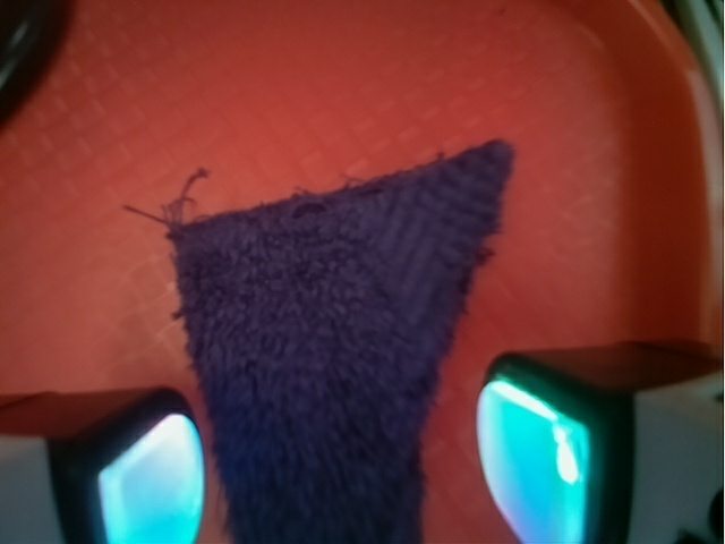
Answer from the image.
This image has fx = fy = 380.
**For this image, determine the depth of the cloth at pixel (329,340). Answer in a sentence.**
The photo places the cloth at pixel (329,340) at a depth of 0.086 m.

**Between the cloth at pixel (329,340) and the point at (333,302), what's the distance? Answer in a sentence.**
Measured in 3D, the distance from the cloth at pixel (329,340) to the point at (333,302) is 0.009 m.

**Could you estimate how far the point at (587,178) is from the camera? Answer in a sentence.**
The point at (587,178) sits 0.097 m from the camera.

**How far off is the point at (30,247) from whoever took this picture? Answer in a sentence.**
Looking through the camera, the point at (30,247) is about 0.094 m away.

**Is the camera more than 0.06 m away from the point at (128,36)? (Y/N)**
Y

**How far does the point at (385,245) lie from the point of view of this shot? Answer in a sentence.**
The range from the camera to the point at (385,245) is 0.089 m.

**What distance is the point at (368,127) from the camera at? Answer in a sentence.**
As far as I can tell, the point at (368,127) is 0.098 m from the camera.

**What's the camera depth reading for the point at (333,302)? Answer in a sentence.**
Seen from the camera, the point at (333,302) lies at a depth of 0.087 m.

